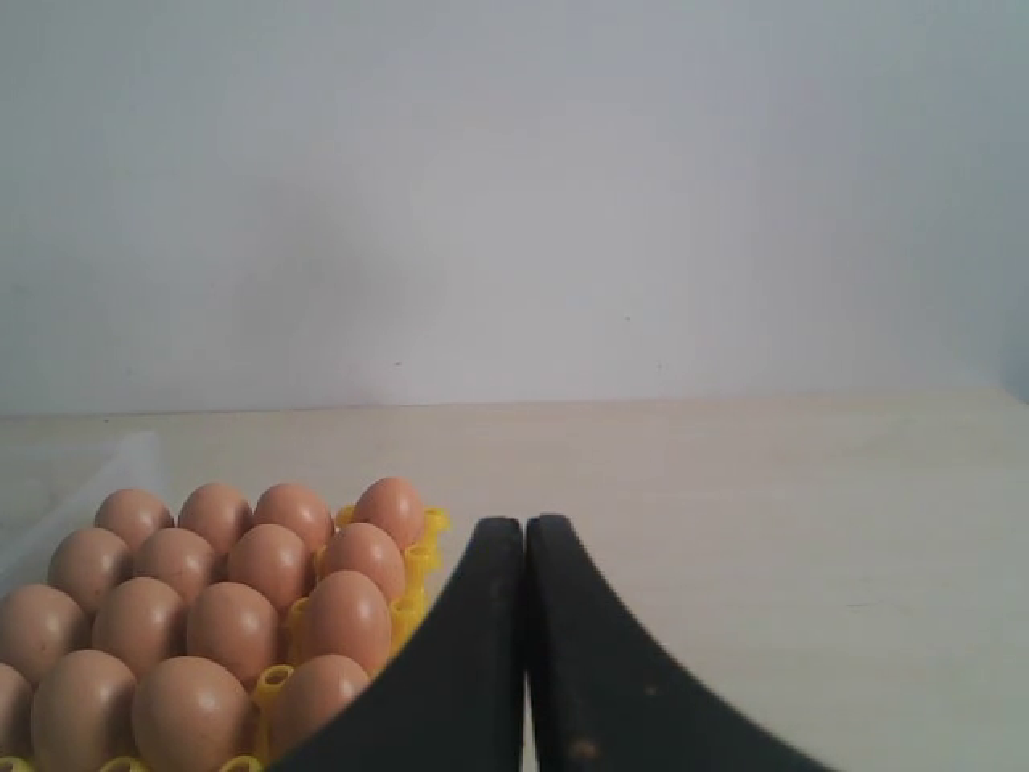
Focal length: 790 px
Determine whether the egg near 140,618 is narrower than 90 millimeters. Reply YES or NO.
YES

